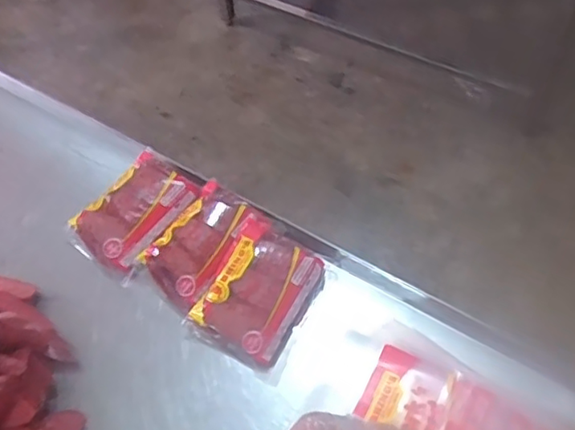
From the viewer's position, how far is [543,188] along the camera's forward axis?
5.019 feet

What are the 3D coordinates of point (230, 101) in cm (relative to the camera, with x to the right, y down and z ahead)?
(-17.1, -33.7, 175.7)

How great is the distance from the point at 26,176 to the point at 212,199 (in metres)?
0.282

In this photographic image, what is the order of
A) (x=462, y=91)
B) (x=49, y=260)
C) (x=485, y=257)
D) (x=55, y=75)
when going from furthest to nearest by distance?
(x=55, y=75) > (x=462, y=91) > (x=485, y=257) > (x=49, y=260)

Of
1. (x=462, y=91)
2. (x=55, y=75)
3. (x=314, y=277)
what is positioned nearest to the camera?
(x=314, y=277)

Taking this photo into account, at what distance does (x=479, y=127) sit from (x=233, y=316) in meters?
1.309

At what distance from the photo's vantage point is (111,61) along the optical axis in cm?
202.5

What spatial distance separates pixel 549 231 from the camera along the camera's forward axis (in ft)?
4.946

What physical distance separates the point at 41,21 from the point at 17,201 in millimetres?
1494

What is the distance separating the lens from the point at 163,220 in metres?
0.675

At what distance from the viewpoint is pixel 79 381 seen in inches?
24.59

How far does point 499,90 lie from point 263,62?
2.308 feet

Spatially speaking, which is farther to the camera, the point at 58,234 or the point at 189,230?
the point at 58,234

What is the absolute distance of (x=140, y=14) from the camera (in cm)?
198.1

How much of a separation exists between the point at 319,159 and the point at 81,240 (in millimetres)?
1033

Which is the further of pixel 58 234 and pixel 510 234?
pixel 510 234

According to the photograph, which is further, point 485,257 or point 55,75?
point 55,75

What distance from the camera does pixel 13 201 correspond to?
750 mm

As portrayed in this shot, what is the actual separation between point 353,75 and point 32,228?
1259mm

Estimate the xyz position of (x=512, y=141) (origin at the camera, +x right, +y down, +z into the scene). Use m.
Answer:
(0.653, -0.213, 1.715)

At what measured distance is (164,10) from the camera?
1.952 m

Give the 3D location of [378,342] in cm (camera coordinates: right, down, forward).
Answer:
(9.2, 12.9, 59.5)

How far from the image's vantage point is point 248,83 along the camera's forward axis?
5.875 feet
